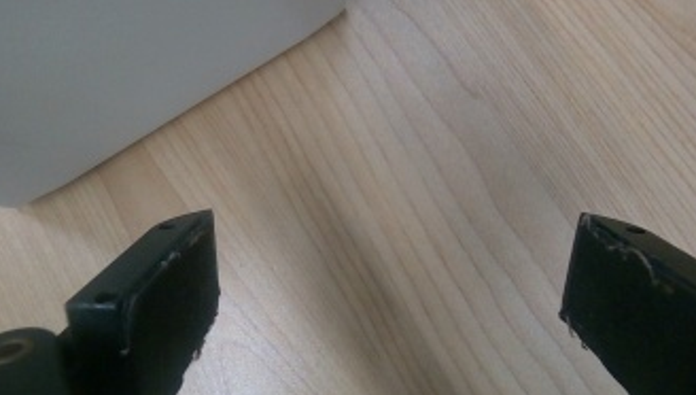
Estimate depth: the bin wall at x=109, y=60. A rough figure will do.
125 mm

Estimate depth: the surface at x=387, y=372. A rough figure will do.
162 mm

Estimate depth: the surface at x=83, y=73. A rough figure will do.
124 mm

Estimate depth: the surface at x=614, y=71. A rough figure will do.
183 mm

